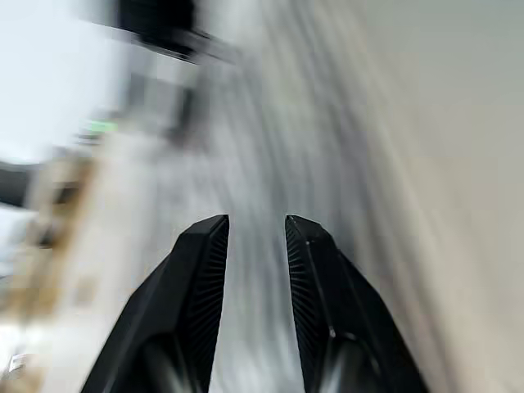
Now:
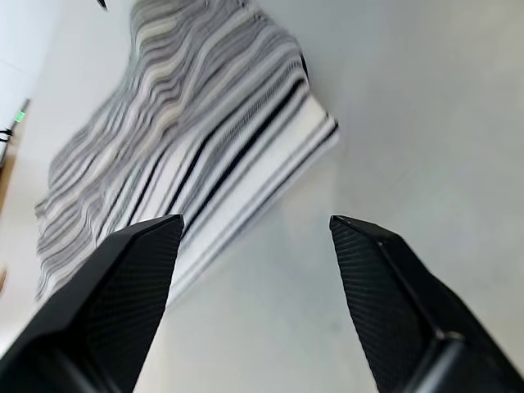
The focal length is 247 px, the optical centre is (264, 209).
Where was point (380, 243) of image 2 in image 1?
on the gripper
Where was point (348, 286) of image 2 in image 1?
on the gripper
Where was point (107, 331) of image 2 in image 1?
on the gripper
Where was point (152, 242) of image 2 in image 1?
on the gripper
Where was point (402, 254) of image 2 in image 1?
on the gripper
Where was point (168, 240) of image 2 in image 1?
on the gripper
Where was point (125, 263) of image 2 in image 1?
on the gripper
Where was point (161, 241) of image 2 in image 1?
on the gripper
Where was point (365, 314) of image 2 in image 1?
on the gripper
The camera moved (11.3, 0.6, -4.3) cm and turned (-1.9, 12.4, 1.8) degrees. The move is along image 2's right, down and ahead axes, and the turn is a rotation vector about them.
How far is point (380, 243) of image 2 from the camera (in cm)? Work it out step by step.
Match in image 1: it moves with the camera, so can't triangulate
Estimated depth ≈ 6.6 cm
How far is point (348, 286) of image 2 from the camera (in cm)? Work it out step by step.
Match in image 1: it moves with the camera, so can't triangulate
Estimated depth ≈ 8.6 cm
